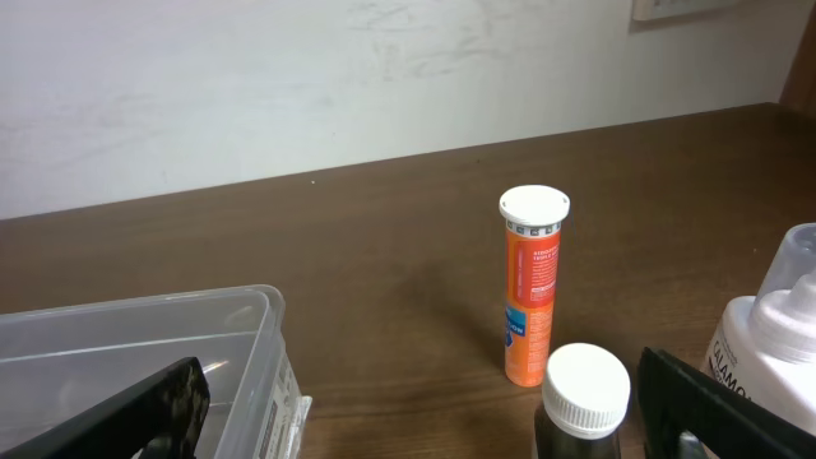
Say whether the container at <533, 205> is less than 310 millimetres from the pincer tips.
Yes

